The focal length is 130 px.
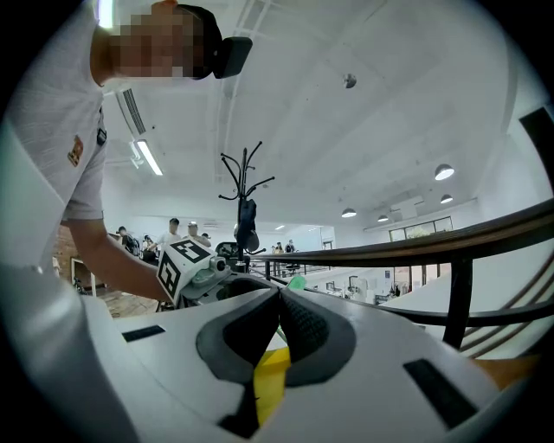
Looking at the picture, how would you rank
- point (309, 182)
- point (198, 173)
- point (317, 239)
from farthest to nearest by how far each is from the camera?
point (317, 239), point (309, 182), point (198, 173)

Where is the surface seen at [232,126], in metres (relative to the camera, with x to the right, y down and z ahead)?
(-1.174, -2.458, 2.834)

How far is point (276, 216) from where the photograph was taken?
5.639 meters

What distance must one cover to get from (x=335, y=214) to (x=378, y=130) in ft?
14.928

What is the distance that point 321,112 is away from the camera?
8.602ft

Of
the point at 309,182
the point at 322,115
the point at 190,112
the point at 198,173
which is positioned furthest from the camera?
the point at 309,182

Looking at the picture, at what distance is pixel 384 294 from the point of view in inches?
233.75

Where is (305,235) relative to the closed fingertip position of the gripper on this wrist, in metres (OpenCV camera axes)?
(1.407, 0.662, 6.536)

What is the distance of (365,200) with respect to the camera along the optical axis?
668.5 centimetres

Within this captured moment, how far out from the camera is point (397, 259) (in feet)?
1.131

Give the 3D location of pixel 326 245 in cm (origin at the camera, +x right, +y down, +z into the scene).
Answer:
(264.0, 126.7, 678.2)

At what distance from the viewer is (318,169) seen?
471.0 cm

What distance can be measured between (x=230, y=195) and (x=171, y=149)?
2635mm

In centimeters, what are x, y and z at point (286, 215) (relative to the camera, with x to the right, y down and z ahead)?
(36.0, -27.1, 579.4)

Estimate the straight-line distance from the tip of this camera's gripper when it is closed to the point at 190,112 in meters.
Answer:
3.799

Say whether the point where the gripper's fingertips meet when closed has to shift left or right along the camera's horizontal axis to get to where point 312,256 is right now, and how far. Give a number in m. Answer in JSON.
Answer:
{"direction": "right", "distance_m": 0.210}

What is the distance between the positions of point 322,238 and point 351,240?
1.982 m

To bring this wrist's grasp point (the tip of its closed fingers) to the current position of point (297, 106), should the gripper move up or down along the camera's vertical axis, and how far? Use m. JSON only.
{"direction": "up", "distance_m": 2.785}

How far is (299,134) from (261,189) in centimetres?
266.6

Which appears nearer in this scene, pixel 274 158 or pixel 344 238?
pixel 274 158

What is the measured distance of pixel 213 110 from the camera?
2.156 meters

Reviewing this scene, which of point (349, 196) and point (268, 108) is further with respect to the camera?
point (349, 196)

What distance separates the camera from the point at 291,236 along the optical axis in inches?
253.05

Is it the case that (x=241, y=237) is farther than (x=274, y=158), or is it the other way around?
(x=274, y=158)

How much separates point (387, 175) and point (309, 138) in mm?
4104

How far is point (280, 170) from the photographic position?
184.37 inches

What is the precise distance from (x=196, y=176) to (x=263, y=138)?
2.847 meters
